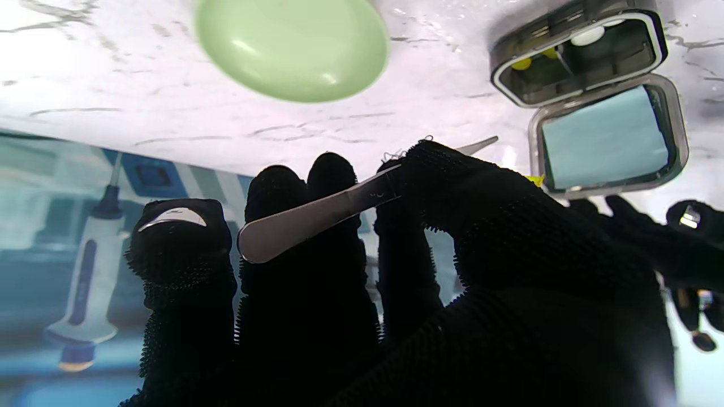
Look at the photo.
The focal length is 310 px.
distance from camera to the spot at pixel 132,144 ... 35.1 centimetres
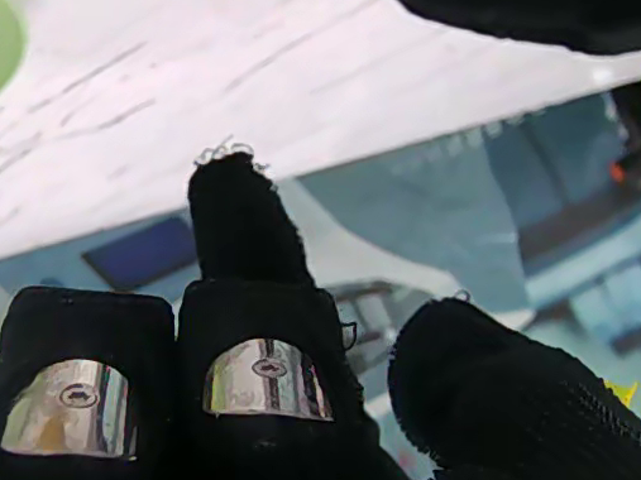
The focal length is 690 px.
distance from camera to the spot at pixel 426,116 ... 53.2 centimetres
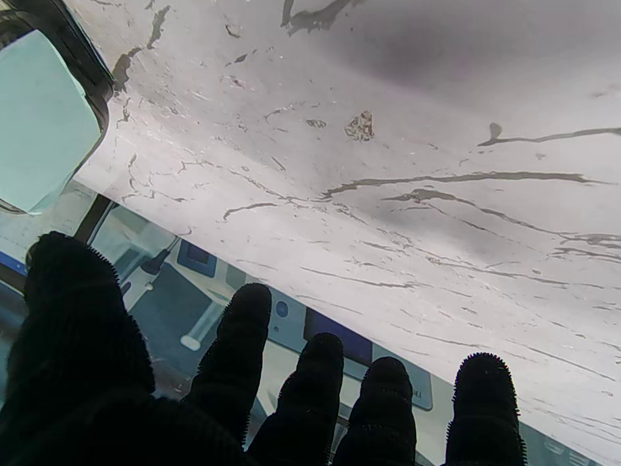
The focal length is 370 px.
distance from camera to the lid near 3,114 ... 13.4 centimetres
